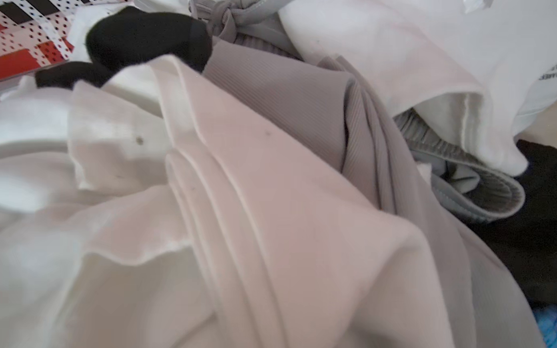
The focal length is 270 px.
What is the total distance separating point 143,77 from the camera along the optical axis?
0.09 meters

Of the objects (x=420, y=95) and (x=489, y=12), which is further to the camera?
(x=489, y=12)

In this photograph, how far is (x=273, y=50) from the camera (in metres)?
0.17

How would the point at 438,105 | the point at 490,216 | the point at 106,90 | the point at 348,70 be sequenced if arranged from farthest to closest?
the point at 490,216, the point at 438,105, the point at 348,70, the point at 106,90

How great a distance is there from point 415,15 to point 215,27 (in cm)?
12.1

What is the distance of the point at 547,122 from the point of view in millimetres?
217

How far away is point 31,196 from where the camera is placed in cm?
8.0

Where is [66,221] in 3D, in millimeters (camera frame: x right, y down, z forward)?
(-59, 12, 71)

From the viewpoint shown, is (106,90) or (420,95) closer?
(106,90)

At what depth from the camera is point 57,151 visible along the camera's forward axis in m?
0.09

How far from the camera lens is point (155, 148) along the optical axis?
8.5cm

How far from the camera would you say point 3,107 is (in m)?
0.09

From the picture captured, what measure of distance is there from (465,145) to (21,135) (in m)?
0.20

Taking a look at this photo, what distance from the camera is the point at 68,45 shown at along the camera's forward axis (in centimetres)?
30.5

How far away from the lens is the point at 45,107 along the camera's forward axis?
0.298 ft

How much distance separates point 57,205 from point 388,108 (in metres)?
0.14

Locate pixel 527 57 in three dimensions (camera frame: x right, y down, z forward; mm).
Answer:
(143, -62, 164)

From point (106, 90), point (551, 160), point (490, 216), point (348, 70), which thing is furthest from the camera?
point (551, 160)

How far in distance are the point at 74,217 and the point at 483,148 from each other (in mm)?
184

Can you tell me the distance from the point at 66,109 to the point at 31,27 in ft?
1.00

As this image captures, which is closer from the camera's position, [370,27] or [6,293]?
[6,293]

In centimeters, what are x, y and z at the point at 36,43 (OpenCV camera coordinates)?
(-27.3, -13.7, 29.9)

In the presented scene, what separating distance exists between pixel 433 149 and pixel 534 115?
7.9 centimetres
